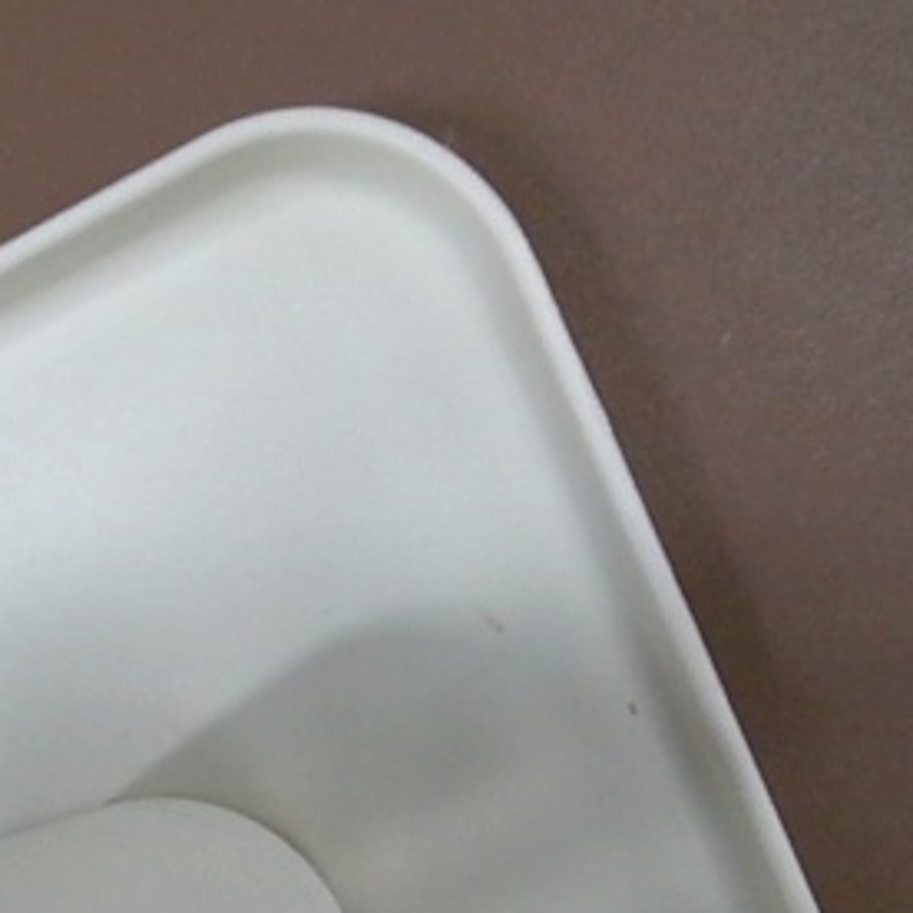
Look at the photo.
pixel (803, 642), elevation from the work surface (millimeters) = 0
